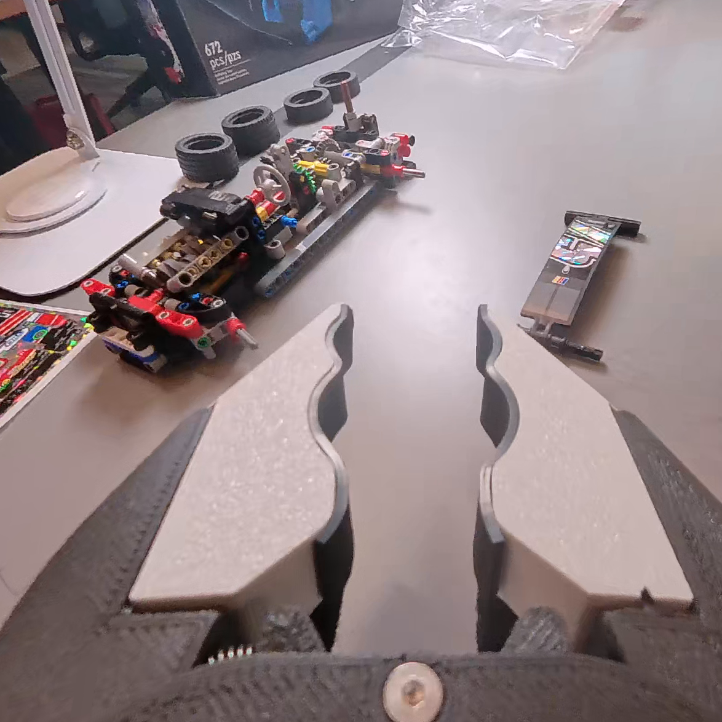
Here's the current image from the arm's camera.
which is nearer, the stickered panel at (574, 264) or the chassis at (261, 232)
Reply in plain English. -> In the depth comparison of the stickered panel at (574, 264) and the chassis at (261, 232), the closer one is the stickered panel.
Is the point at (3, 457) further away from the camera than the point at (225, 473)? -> Yes
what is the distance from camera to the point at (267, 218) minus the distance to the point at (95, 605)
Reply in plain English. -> Relative to the point at (95, 605), the point at (267, 218) is further back by 0.221 m.
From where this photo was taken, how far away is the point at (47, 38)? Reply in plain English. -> Looking through the camera, the point at (47, 38) is about 0.376 m away.
